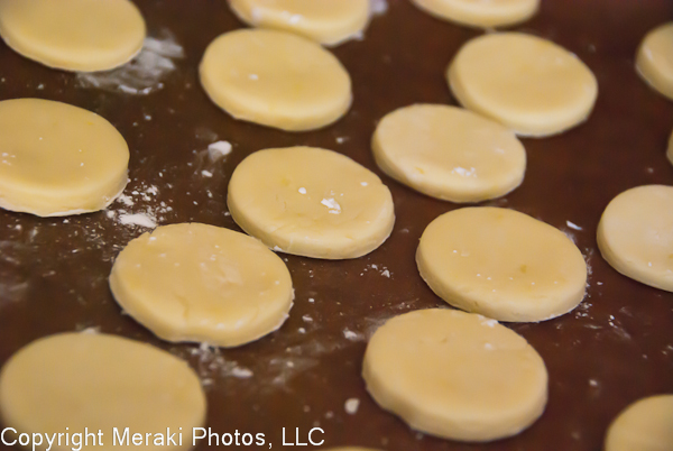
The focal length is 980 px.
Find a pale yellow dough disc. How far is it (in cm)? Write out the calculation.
Position in the image: (202, 284)
Edges: (112, 270), (292, 297)
Apparent span = √((292 - 112)² + (297 - 270)²) = 182 px
Actual span ≈ 5.9 cm
Distance = focal length × actual span / apparent span = 980 × 5.9 / 182 = 31.8 cm
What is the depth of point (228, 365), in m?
0.309
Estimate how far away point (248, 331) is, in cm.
31.3
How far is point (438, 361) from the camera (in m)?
0.311
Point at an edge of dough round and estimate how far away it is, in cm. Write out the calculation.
Position in the image: (454, 376)
Edges: (365, 353), (546, 398)
Apparent span = √((546 - 365)² + (398 - 353)²) = 187 px
Actual span ≈ 5.9 cm
Distance = focal length × actual span / apparent span = 980 × 5.9 / 187 = 30.9 cm
